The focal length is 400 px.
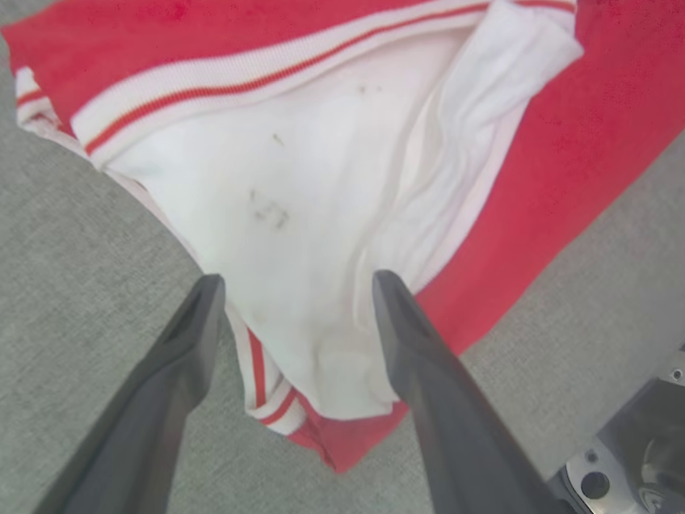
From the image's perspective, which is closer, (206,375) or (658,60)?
(206,375)

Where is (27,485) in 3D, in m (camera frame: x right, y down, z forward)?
(-0.116, 0.085, 0.135)

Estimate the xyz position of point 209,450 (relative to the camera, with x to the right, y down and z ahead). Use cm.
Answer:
(-4.9, 7.2, 14.4)

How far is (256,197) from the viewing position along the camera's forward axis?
5.37 inches

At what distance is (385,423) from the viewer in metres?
0.150

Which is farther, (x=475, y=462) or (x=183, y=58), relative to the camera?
(x=183, y=58)

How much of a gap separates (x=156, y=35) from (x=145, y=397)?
12.0cm

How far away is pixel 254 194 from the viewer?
136mm

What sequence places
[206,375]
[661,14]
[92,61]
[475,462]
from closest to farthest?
1. [475,462]
2. [206,375]
3. [92,61]
4. [661,14]

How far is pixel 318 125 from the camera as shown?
0.459 ft

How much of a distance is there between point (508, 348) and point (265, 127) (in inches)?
4.98

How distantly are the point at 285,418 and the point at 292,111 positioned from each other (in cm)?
10.9

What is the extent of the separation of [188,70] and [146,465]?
0.117 m

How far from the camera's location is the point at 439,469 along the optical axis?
6.8 cm

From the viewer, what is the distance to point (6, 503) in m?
0.134

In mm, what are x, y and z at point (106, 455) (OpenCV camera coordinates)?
(-37, 31, 59)

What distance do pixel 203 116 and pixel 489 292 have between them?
122mm

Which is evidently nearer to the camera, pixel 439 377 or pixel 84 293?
pixel 439 377

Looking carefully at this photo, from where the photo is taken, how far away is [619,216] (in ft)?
0.548

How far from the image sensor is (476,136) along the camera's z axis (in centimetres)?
14.5

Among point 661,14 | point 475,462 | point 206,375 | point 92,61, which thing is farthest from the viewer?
point 661,14

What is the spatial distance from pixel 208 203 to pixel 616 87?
0.530ft

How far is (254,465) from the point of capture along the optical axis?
0.147m
